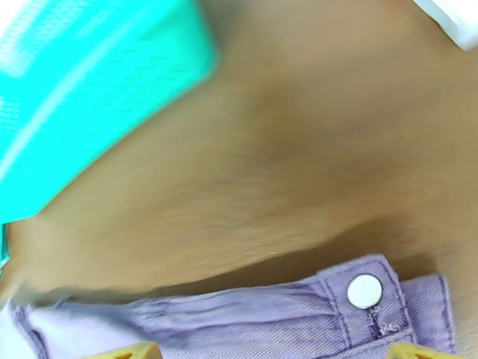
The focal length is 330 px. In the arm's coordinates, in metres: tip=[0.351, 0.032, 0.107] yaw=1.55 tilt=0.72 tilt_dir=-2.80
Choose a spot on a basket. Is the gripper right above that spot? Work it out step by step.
Basket: pixel (111, 40)
Going straight down, the gripper lands at: (330, 314)
Offset right in the image ~ -0.088 m
Offset up in the image ~ 0.131 m
Image right, in the arm's axes = (cos(yaw), sin(yaw)) = (cos(1.55), sin(1.55)) = (0.021, 1.000)
Image up, in the arm's axes = (-sin(yaw), cos(yaw)) = (-1.000, 0.021)
Move = offset right * image right + offset up * image up = -0.088 * (0.021, 1.000) + 0.131 * (-1.000, 0.021) = (-0.133, -0.085) m
New position = tip + move = (0.351, 0.032) + (-0.133, -0.085) = (0.218, -0.053) m
Distance to move = sqrt((-0.133)**2 + (-0.085)**2) = 0.158 m
Lined up (within 0.02 m)? 0.158 >= 0.02, so no
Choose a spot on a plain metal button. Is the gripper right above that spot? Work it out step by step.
Plain metal button: pixel (365, 285)
Going straight down, the gripper lands at: (330, 314)
Offset right in the image ~ 0.019 m
Offset up in the image ~ 0.014 m
Image right, in the arm's axes = (cos(yaw), sin(yaw)) = (cos(1.55), sin(1.55)) = (0.021, 1.000)
Image up, in the arm's axes = (-sin(yaw), cos(yaw)) = (-1.000, 0.021)
Move = offset right * image right + offset up * image up = 0.019 * (0.021, 1.000) + 0.014 * (-1.000, 0.021) = (-0.014, 0.019) m
New position = tip + move = (0.351, 0.032) + (-0.014, 0.019) = (0.337, 0.051) m
Distance to move = sqrt((-0.014)**2 + 0.019**2) = 0.024 m
Lined up (within 0.02 m)? 0.024 >= 0.02, so no
